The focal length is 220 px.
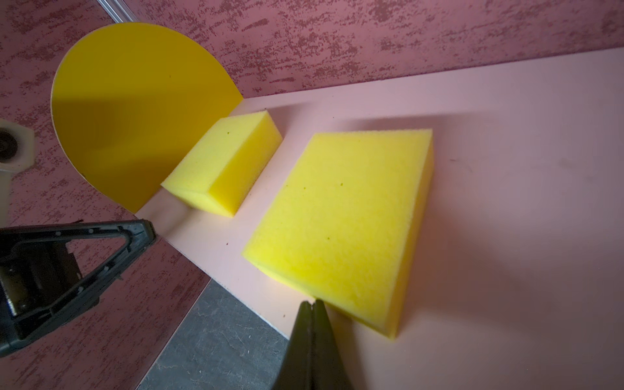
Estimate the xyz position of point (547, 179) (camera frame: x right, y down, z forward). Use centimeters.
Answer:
(10.5, -0.4, 9.6)

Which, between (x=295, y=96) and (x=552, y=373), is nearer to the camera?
(x=552, y=373)

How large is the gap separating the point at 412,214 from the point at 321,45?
0.994ft

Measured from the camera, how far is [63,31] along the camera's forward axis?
43.7cm

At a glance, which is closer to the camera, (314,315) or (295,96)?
(314,315)

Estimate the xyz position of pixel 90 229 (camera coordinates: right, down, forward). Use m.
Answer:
(-0.143, 0.025, 0.144)

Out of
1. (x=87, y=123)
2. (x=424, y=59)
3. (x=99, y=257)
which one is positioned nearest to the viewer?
(x=87, y=123)

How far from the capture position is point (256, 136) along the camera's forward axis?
181mm

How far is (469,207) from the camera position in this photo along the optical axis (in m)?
0.10

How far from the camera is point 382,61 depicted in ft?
0.93

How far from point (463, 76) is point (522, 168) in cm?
8.7

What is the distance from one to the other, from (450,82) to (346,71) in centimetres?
19.2

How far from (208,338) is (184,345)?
7.8 centimetres

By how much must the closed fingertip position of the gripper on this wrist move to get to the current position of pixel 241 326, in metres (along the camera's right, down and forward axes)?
(-0.168, 0.279, 0.465)

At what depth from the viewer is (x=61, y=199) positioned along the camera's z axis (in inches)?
18.34

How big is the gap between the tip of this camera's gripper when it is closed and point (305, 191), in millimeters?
54

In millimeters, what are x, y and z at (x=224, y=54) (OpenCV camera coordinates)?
(-164, -248, 429)

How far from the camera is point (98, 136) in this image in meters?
0.21

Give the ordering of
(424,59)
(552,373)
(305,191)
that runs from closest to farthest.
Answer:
(552,373), (305,191), (424,59)

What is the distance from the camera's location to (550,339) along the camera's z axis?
2.73 inches

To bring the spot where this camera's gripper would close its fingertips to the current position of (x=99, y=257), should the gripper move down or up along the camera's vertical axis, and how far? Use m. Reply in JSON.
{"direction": "down", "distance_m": 0.103}

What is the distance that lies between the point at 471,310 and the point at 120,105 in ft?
1.03

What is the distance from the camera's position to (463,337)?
7.7 cm

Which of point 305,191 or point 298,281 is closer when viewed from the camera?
point 298,281

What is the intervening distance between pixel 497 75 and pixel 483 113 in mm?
37

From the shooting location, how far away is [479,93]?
14.1 centimetres

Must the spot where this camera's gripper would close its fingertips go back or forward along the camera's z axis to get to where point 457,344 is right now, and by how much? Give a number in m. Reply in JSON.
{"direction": "back", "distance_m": 0.018}
